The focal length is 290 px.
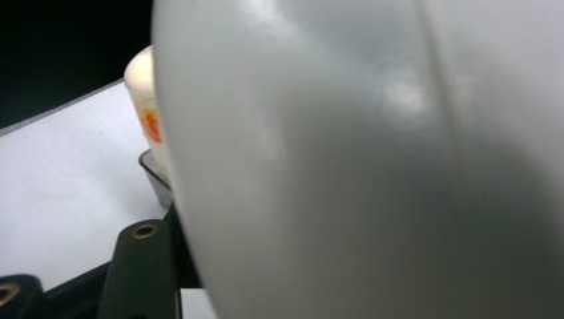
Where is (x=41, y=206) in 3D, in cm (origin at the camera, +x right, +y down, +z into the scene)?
(-27.2, 5.4, 32.6)

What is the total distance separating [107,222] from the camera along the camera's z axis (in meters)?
0.319

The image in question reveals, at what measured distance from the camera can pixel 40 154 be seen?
1.225 ft

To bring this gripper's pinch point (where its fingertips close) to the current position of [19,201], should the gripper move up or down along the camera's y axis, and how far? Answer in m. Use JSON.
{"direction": "down", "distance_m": 0.042}

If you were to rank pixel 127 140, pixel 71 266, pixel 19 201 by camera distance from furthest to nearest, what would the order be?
pixel 127 140 → pixel 19 201 → pixel 71 266

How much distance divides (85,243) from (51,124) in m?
0.214

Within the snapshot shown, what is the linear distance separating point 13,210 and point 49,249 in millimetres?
73

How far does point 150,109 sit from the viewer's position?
218 mm

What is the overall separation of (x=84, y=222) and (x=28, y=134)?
0.182 m

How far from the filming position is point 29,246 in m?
0.296

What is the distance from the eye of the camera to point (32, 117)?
452 mm

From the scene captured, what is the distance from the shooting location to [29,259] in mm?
287

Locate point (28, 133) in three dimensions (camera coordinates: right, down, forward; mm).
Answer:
(-348, -35, 395)

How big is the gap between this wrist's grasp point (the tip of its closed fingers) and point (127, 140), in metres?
0.367

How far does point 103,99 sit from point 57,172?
0.147m

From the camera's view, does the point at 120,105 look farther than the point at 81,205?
Yes

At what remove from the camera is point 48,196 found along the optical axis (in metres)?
0.336

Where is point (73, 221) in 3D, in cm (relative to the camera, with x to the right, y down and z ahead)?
(-22.9, 6.9, 31.7)

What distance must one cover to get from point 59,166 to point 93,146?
46 millimetres

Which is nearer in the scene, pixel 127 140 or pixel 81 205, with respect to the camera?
pixel 81 205

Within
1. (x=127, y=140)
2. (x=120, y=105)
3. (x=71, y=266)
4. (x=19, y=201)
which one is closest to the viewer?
(x=71, y=266)

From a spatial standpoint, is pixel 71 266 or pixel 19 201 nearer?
pixel 71 266

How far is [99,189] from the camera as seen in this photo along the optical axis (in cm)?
34.6

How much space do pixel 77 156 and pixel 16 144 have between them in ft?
0.283

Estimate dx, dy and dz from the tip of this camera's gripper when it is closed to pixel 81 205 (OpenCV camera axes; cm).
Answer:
(-23.9, 4.7, 21.8)

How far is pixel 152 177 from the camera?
11.08 inches
